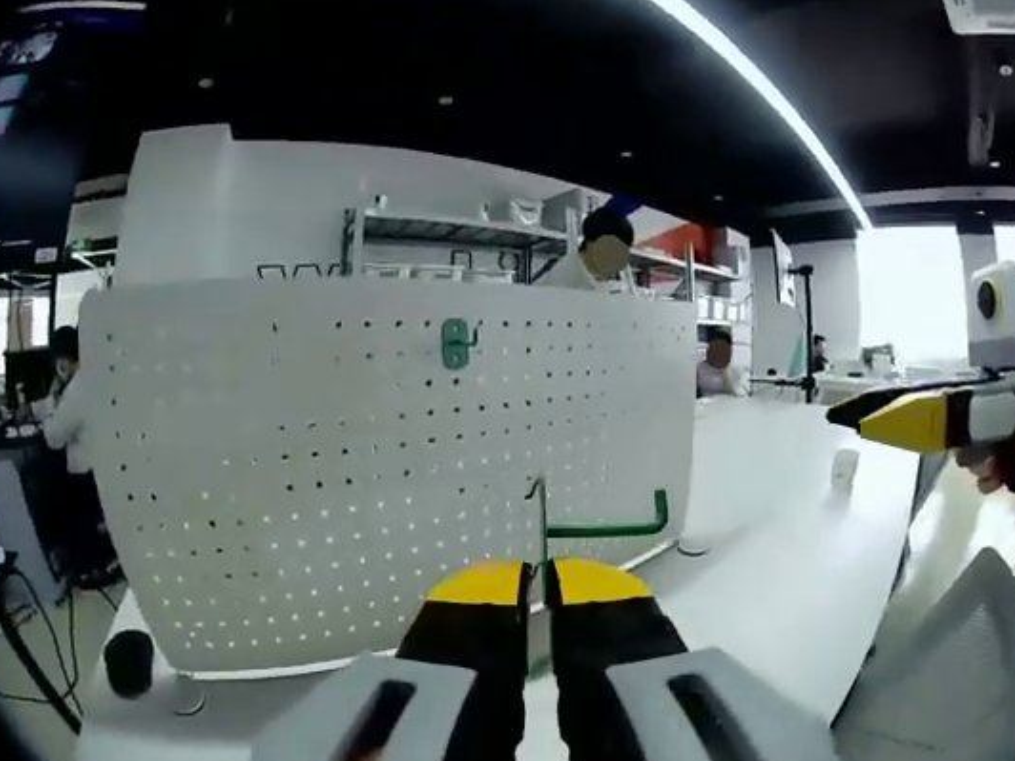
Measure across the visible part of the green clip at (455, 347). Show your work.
Real size ≈ 4.5 cm
Opposite edges: (450, 369), (462, 319)
Size in the image = sqrt((462 - 450)^2 + (369 - 319)^2) = 51 px
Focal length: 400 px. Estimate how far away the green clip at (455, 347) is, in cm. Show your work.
Depth = focal length * real size / size in the image = 400 * 4.5 / 51 = 35.3 cm
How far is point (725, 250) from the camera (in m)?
4.386
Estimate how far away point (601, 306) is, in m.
0.439
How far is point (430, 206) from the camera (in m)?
2.831
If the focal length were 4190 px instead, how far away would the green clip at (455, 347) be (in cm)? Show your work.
Depth = focal length * real size / size in the image = 4190 * 4.5 / 51 = 369.7 cm
